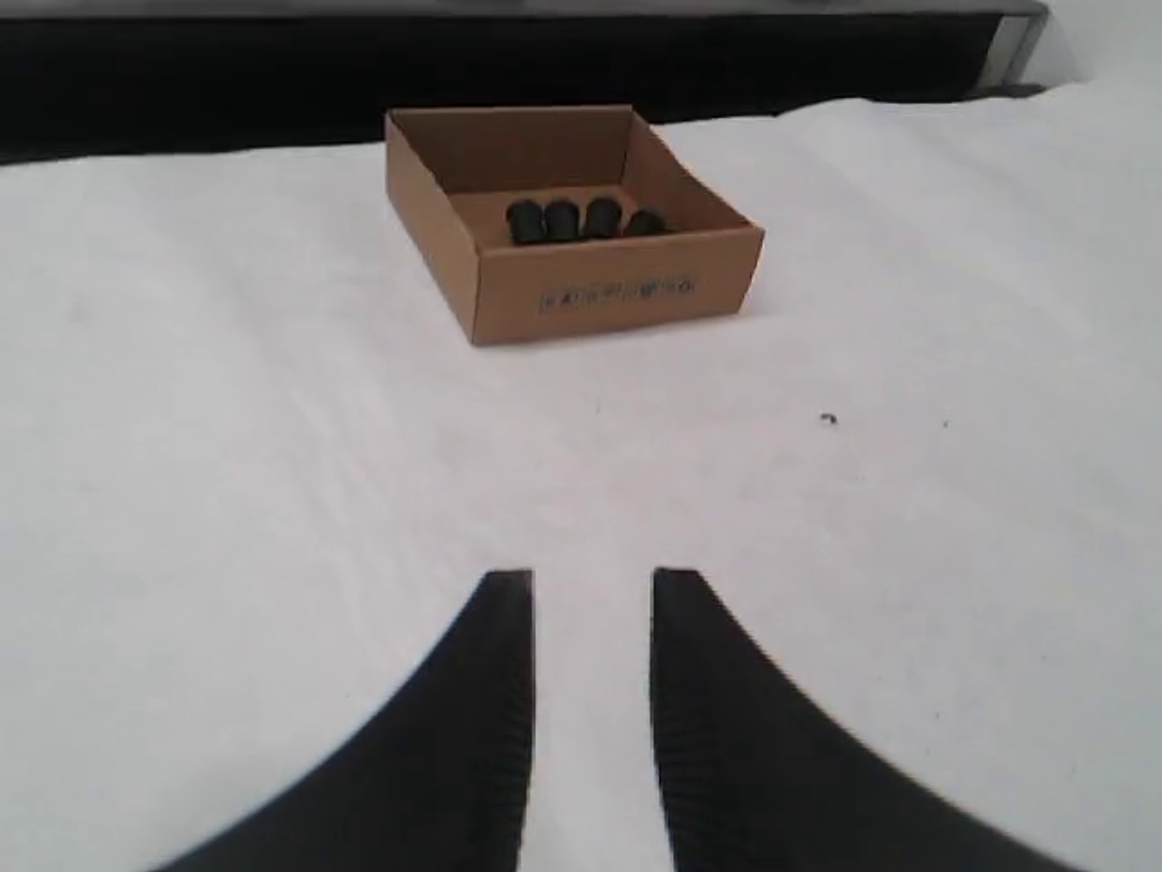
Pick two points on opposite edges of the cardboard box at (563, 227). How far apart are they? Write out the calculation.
Actual span ≈ 17.8 cm
Endpoints: (405, 227), (756, 227)
Apparent span = 756 - 405 = 351 px
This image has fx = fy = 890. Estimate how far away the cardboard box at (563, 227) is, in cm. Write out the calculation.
Distance from the camera = focal length × actual span / apparent span = 890 × 17.8 / 351 = 45.1 cm
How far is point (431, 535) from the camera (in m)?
0.32
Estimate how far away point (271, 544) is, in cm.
31.2
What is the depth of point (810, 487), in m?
0.37
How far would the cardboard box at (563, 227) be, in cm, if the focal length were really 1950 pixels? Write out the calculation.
Distance from the camera = focal length × actual span / apparent span = 1950 × 17.8 / 351 = 98.9 cm
